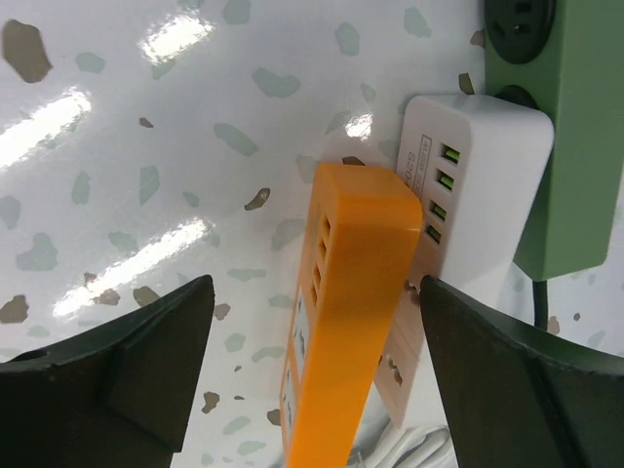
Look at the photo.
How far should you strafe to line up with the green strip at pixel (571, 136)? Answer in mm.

For the green strip at pixel (571, 136): 89 mm to the right.

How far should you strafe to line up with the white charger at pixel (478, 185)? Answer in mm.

For the white charger at pixel (478, 185): 54 mm to the right.

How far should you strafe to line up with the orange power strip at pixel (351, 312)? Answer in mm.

For the orange power strip at pixel (351, 312): 13 mm to the right.

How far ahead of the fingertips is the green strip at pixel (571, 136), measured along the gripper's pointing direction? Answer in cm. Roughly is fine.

The green strip at pixel (571, 136): 3 cm.

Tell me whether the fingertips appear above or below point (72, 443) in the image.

The fingertips appear above point (72, 443) in the image.

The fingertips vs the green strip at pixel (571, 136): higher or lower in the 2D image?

In the 2D image, the fingertips appear lower than the green strip at pixel (571, 136).

